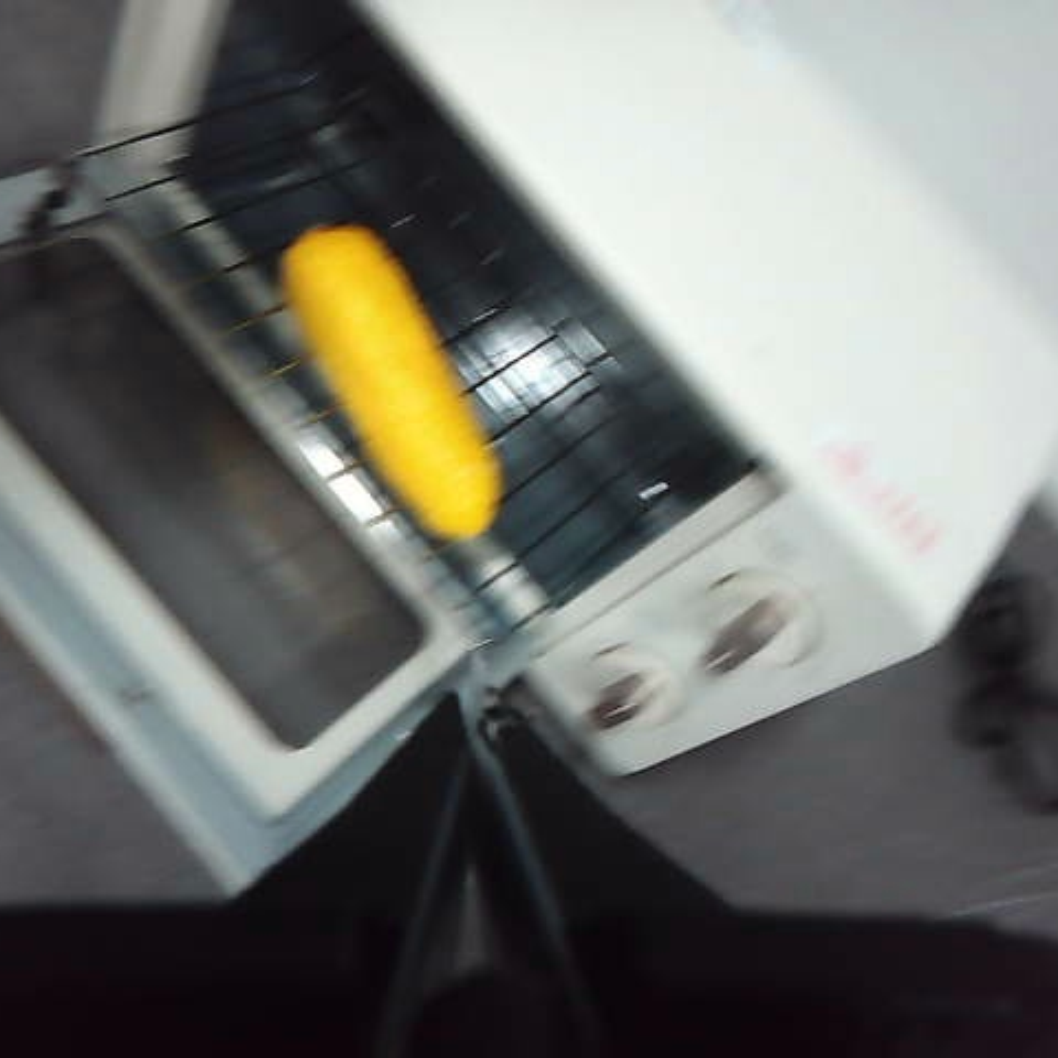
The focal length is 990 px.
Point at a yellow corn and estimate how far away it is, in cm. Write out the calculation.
Pixel: (397, 386)
Edge pixels: (316, 230), (473, 533)
Size in the image = sqrt((473 - 316)^2 + (533 - 230)^2) = 341 px
Actual size: about 12.7 cm
Depth = focal length * actual size / size in the image = 990 * 12.7 / 341 = 36.9 cm
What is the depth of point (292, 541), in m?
0.441
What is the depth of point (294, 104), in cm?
45.7
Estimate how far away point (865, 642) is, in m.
0.314
